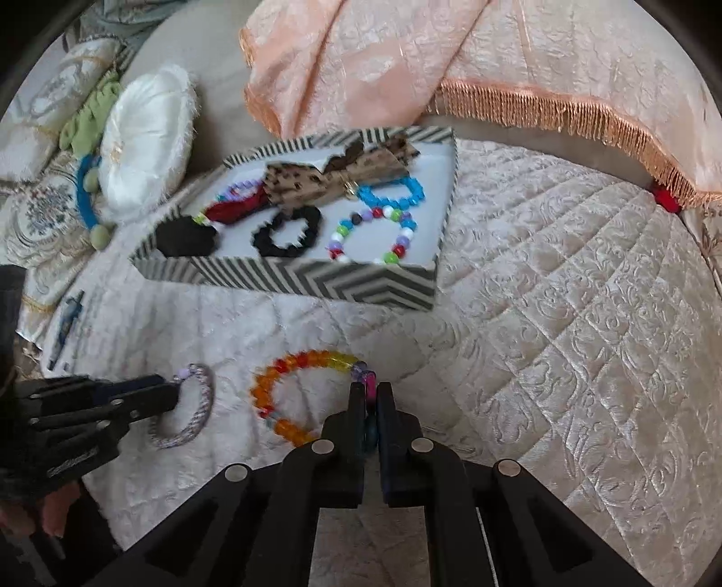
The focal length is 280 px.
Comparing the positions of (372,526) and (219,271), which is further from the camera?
(219,271)

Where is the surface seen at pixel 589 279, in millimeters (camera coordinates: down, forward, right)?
(-29, 149, 161)

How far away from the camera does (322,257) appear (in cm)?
20.2

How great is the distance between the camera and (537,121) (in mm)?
230

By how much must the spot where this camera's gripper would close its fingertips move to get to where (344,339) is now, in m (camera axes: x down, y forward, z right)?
(-0.025, 0.032, -0.012)

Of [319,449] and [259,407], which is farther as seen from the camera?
[259,407]

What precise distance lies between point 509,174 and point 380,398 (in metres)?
0.269

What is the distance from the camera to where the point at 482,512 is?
6.3 cm

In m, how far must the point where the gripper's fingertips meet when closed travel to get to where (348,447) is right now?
0.049

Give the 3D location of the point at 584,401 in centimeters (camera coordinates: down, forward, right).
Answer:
(4.3, 10.8, 11.6)

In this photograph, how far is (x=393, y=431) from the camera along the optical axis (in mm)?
88

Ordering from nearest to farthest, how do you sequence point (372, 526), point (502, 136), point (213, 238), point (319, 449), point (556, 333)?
point (319, 449), point (372, 526), point (556, 333), point (213, 238), point (502, 136)

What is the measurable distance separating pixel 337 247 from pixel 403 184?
0.348 feet

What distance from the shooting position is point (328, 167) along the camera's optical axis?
0.878 feet

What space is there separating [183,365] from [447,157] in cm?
32.4

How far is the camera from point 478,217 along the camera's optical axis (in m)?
0.202

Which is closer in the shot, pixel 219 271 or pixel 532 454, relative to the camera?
pixel 532 454

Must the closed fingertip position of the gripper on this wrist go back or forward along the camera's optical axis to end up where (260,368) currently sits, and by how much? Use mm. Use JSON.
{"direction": "forward", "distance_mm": 31}

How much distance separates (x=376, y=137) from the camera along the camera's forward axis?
0.278 m

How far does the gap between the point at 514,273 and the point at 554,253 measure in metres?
0.045

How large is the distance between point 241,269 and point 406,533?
183 millimetres

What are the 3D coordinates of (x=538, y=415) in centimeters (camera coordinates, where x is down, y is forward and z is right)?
(4.7, 11.3, 8.7)

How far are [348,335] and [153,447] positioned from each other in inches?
6.19

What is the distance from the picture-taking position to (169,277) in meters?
0.232

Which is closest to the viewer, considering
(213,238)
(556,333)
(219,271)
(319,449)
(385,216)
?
(319,449)

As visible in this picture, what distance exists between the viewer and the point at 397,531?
9.6cm

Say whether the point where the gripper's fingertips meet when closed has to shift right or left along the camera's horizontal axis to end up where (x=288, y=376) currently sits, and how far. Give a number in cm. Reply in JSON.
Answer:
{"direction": "left", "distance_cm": 4.4}
